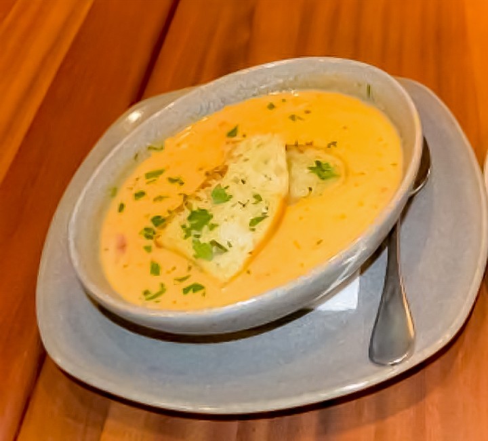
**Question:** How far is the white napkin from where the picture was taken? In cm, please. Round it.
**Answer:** 65 centimeters.

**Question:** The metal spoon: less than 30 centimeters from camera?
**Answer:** Nope.

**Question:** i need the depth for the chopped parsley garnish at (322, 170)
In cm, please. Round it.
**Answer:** 68 centimeters.

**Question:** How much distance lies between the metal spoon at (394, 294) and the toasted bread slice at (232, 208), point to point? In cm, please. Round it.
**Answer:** 10 centimeters.

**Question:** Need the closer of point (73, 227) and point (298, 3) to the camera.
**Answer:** Point (73, 227).

